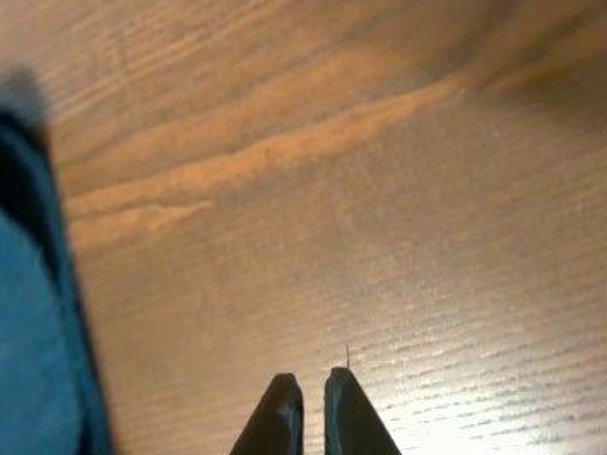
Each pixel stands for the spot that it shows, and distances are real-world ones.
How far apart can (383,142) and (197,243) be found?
0.351ft

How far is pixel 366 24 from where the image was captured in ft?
0.810

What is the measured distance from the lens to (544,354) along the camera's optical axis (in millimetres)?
221

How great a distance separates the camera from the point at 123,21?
0.299 metres

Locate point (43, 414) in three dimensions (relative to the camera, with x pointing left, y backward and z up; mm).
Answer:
(146, -315, -105)

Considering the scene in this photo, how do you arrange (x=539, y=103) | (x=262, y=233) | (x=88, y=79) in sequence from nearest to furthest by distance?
(x=539, y=103)
(x=262, y=233)
(x=88, y=79)

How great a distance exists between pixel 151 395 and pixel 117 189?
0.367ft

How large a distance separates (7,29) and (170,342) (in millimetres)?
216

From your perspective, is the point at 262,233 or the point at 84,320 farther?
the point at 84,320

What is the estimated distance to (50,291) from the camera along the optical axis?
0.312 metres

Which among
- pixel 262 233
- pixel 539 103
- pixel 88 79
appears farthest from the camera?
pixel 88 79

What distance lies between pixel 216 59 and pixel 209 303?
0.123m

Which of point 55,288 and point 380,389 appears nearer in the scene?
point 380,389

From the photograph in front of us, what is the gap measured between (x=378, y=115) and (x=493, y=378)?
122 mm

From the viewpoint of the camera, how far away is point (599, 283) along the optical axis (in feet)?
0.697

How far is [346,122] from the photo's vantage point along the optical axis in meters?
0.251

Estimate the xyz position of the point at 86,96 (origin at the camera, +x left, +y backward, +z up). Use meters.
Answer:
(0.122, -0.310, 0.074)

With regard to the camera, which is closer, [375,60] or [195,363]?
[375,60]

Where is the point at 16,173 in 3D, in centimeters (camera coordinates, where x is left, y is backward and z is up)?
(16.7, -32.2, 3.2)

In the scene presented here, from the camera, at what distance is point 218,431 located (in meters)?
0.279

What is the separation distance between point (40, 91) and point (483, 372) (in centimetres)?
28.4

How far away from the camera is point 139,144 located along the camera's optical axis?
29.6 cm

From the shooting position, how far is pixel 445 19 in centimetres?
23.3
